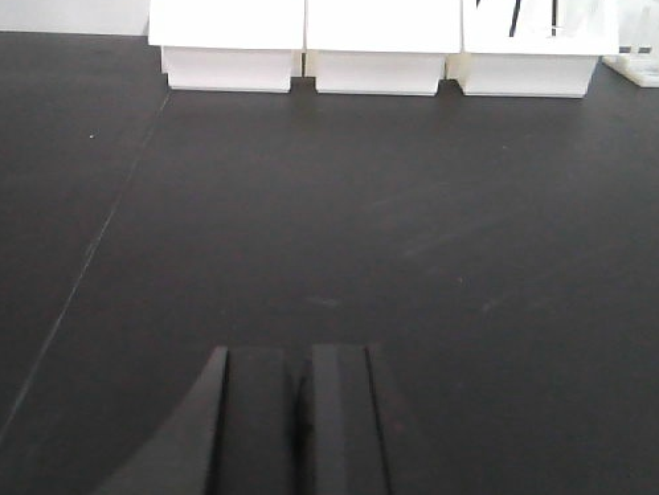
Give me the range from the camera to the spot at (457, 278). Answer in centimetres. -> 40.9 cm
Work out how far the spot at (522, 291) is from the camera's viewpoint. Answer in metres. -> 0.401 m
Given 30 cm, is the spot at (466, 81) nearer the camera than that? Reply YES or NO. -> NO
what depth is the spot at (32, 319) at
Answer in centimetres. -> 35.4 cm
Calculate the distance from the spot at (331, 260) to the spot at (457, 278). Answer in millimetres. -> 79 mm
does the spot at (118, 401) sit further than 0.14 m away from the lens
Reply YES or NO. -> YES
